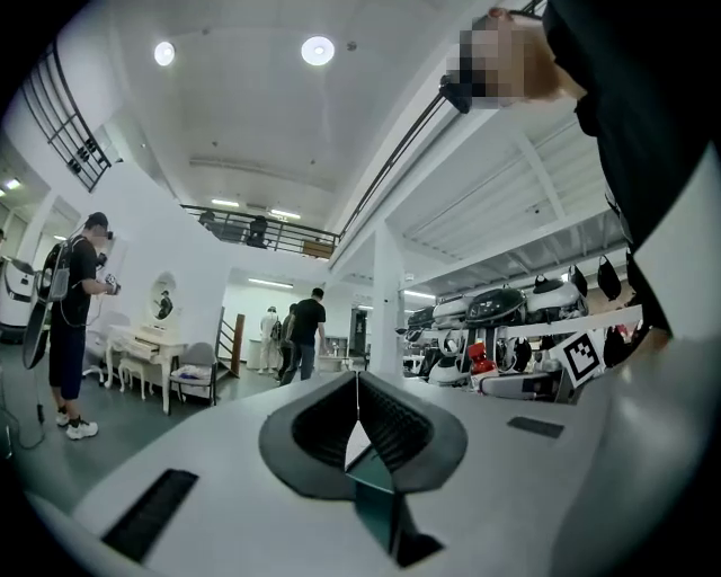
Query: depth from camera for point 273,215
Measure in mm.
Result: 6393
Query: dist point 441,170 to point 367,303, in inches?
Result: 189.1
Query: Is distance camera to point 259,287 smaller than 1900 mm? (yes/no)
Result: no
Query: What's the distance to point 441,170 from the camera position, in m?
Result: 1.149
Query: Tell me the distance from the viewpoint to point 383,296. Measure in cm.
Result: 160.8
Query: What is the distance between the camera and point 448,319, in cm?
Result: 100.4
